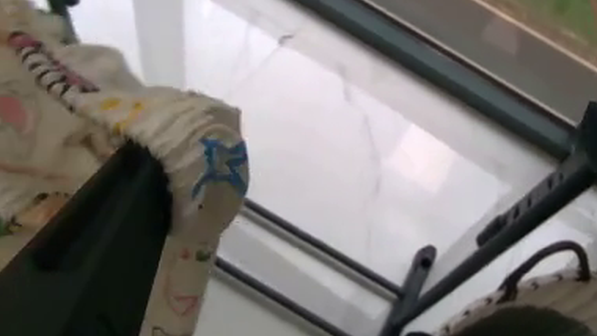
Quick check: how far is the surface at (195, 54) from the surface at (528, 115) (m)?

0.96 meters

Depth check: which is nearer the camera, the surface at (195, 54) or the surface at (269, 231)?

the surface at (269, 231)

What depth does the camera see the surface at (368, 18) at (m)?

1.48 meters

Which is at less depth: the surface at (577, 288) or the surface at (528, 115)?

the surface at (577, 288)

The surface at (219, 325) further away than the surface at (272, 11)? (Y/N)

N

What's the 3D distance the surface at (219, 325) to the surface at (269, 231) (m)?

0.23 meters

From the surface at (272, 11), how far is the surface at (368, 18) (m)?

0.29 meters

